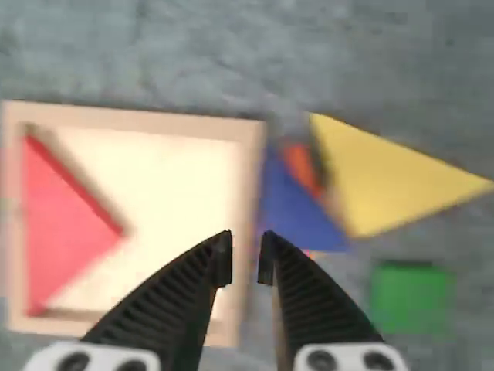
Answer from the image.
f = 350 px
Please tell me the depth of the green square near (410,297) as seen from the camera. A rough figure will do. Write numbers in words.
nineteen centimetres
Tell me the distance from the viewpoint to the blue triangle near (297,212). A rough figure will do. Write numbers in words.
eighteen centimetres
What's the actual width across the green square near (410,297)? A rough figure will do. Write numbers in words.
five centimetres
